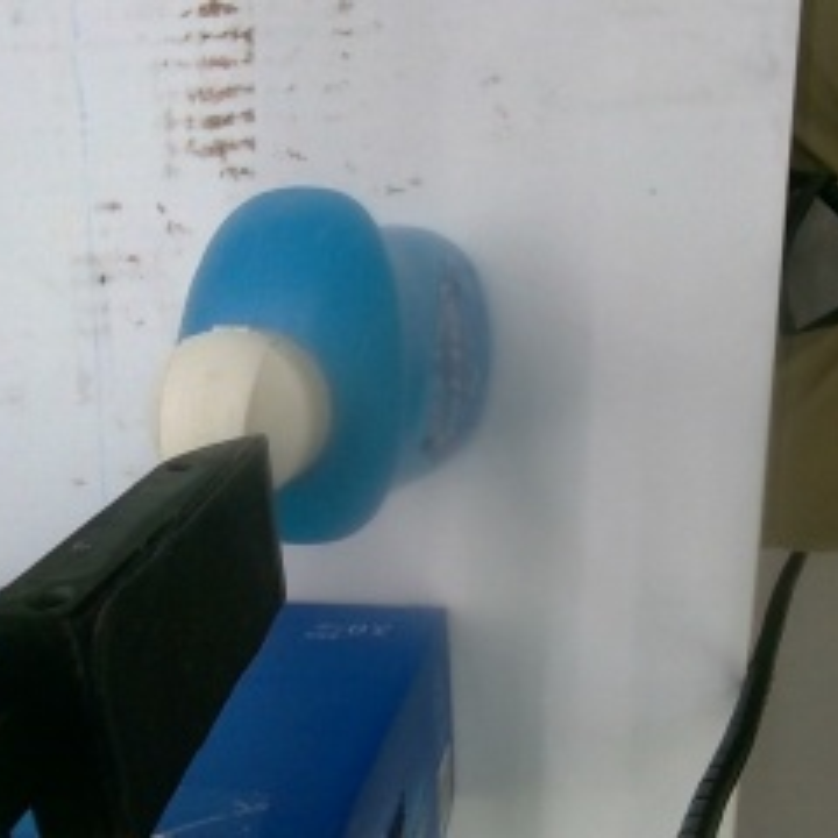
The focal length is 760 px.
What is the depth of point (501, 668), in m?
0.346
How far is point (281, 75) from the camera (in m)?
0.315
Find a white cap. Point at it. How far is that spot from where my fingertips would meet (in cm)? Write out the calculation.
Where the fingertips would meet: pixel (599, 464), depth ≈ 11.2 cm
White cap: pixel (242, 406), depth ≈ 13.7 cm
Ahead = object depth − fingertip depth = 13.7 − 11.2 = 2.5 cm
Right of the fingertips ≈ -6.2 cm
Down from the fingertips ≈ -0.9 cm
Distance = √(ahead² + right² + down²) = √(2.5² + (-6.2)² + (-0.9)²) = 6.7 cm
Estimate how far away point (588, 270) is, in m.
0.317
